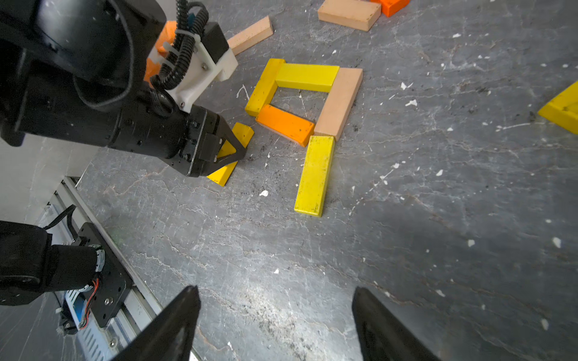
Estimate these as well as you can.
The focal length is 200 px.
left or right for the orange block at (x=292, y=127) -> Right
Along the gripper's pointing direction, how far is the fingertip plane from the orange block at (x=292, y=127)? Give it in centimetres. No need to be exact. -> 21 cm
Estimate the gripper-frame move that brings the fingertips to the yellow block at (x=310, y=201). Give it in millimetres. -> 34 mm right, 32 mm down, 130 mm forward
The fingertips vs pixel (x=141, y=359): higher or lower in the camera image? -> Higher
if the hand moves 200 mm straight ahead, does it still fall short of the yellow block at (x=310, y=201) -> No
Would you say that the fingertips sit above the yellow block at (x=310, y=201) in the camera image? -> No
